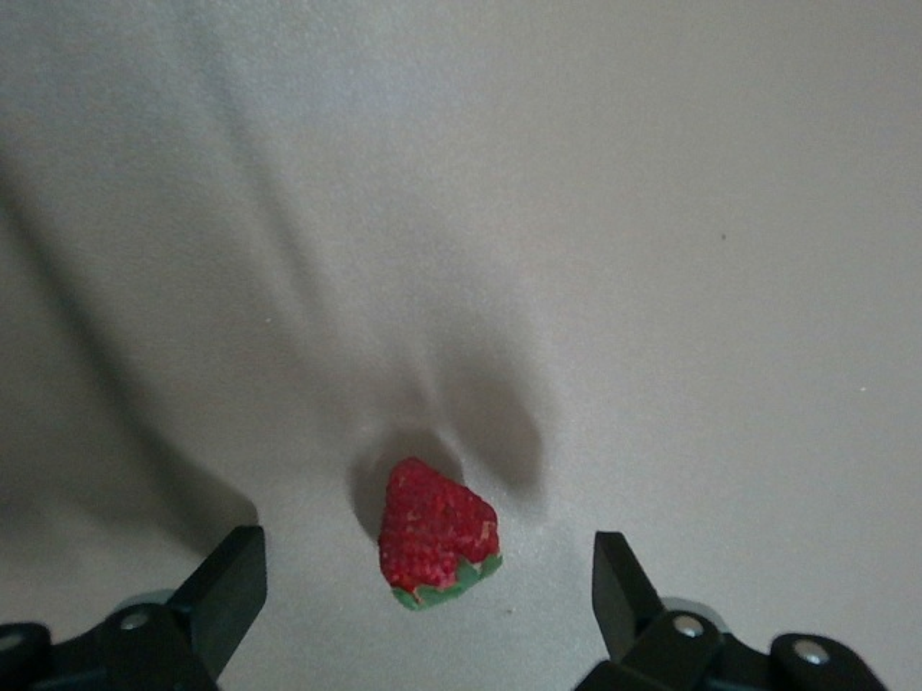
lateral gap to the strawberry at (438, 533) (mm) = right: 4
